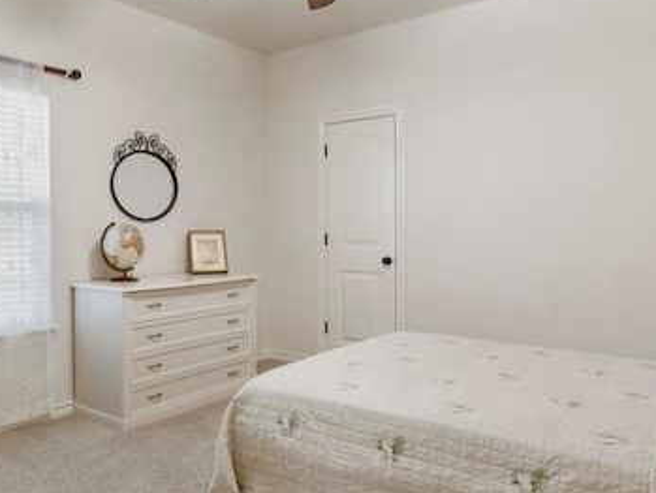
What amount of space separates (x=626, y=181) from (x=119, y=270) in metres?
3.05

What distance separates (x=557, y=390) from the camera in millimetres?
2409

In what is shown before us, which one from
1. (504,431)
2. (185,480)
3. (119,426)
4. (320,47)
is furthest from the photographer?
(320,47)

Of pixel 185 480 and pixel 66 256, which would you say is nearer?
pixel 185 480

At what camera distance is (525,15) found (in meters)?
4.05

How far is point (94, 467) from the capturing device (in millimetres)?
2766

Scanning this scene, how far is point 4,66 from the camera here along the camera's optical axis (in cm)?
306

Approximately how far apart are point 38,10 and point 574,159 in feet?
11.0

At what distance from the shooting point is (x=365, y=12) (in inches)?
168

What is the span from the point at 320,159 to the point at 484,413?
313cm

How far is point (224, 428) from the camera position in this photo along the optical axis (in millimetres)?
2397

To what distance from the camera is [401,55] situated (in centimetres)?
451

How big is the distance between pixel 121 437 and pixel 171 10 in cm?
279

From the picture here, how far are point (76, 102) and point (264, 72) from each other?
202cm

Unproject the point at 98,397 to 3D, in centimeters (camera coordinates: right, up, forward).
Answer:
(-136, -89, 344)

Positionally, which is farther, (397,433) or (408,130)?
(408,130)

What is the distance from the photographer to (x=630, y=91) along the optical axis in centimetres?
377

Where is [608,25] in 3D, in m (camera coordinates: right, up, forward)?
(1.60, 1.29, 3.81)

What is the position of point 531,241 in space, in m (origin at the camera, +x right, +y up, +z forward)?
(1.25, 0.04, 4.11)

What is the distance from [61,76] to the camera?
11.3 feet

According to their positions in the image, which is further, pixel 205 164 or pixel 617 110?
pixel 205 164

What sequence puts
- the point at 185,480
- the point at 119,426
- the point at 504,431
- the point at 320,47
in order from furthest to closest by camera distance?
the point at 320,47
the point at 119,426
the point at 185,480
the point at 504,431

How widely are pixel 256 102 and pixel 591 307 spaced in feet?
9.60
